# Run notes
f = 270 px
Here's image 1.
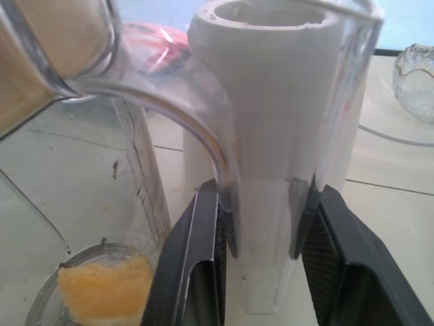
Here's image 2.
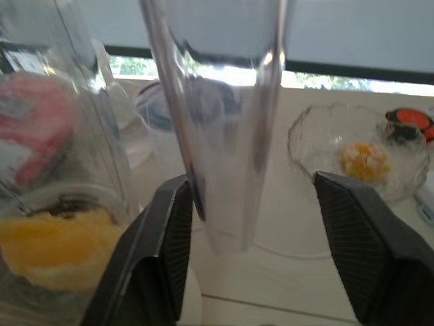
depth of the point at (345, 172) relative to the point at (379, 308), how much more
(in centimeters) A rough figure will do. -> roughly 29 centimeters
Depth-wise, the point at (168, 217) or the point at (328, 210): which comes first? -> the point at (168, 217)
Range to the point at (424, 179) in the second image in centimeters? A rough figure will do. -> roughly 33 centimeters
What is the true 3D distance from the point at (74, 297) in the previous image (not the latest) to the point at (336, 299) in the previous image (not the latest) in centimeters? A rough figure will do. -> roughly 11 centimeters
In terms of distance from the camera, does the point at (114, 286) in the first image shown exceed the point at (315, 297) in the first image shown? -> yes
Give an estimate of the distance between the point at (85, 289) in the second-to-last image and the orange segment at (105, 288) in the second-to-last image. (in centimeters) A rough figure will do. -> roughly 1 centimeter
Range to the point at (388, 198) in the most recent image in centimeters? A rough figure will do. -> roughly 32 centimeters
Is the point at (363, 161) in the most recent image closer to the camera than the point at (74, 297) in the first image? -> no
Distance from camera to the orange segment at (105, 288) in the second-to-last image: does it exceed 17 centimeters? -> no
